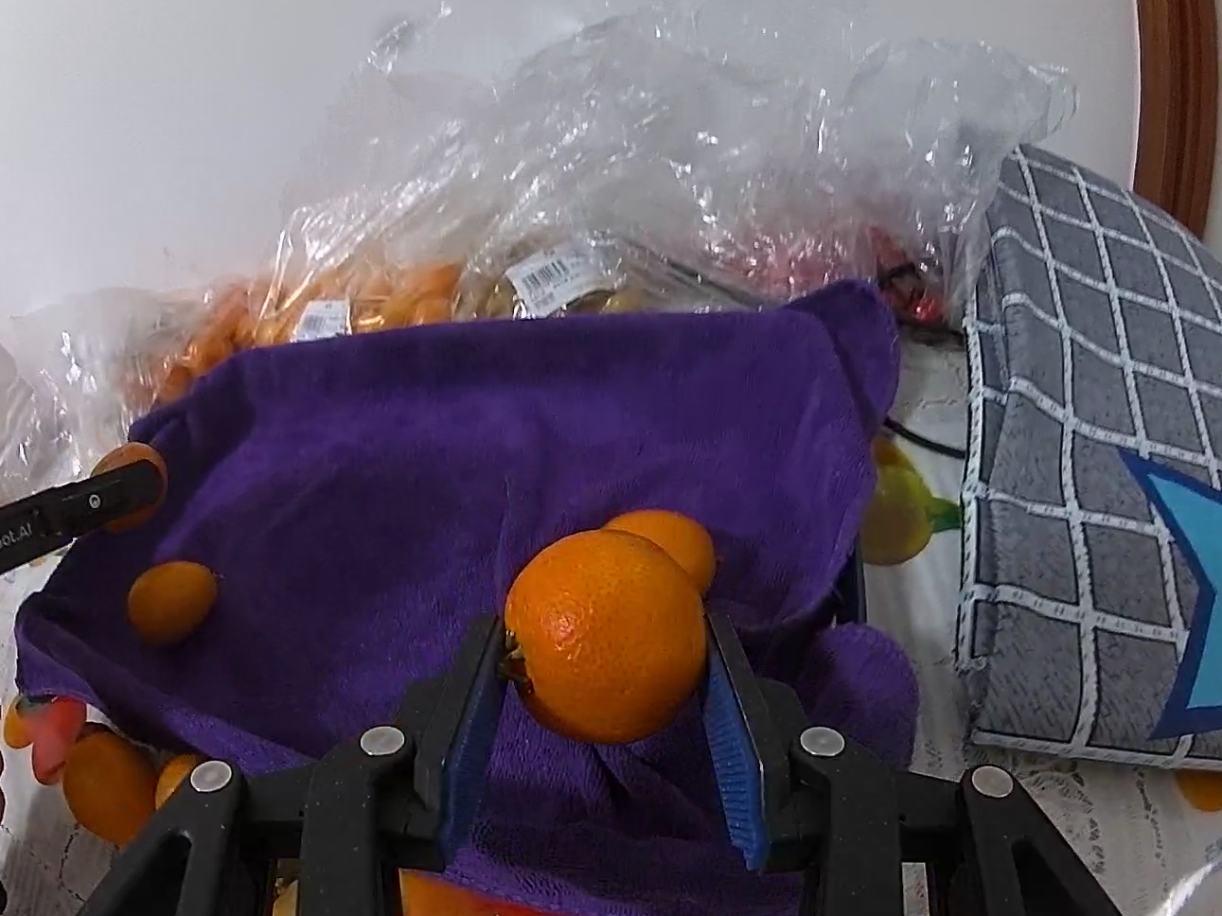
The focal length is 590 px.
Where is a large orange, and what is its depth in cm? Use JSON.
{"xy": [603, 617], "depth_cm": 10.1}
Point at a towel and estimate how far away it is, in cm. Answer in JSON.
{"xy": [366, 493], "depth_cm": 23.5}
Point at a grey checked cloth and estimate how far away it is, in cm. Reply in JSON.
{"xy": [1071, 527], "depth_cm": 14.1}
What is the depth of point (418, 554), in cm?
20.5
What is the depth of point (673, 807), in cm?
12.3
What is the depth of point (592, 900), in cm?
10.3
